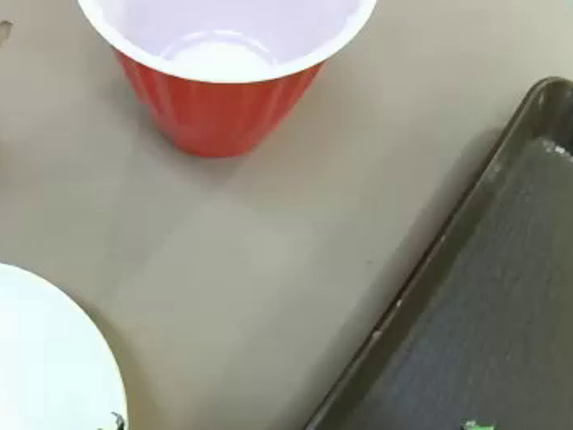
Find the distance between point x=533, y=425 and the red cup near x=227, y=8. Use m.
0.236
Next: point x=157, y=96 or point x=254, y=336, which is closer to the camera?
point x=157, y=96
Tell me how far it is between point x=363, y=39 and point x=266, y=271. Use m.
0.129
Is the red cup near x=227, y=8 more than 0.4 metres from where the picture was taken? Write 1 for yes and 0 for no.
0
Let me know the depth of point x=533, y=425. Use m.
0.248
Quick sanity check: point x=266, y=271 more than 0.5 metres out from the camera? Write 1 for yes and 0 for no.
0
